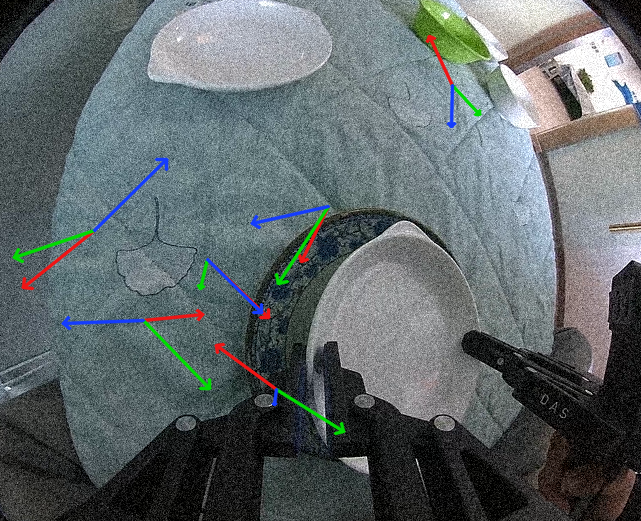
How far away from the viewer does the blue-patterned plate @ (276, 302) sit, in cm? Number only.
15.7
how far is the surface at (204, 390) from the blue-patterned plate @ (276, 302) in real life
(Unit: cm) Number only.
8.1
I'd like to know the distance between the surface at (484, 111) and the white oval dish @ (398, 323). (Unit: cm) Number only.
34.6
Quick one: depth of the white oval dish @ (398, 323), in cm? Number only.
17.1
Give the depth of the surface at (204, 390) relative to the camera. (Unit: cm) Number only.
14.9
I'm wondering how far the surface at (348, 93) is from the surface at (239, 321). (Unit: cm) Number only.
21.4
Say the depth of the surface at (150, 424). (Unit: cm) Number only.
13.1
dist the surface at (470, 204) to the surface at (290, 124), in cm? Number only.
19.9
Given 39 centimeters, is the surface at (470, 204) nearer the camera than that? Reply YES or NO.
YES.
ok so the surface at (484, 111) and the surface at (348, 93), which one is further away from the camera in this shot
surface at (484, 111)
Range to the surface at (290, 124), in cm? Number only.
18.2
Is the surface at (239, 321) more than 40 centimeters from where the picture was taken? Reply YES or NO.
NO.
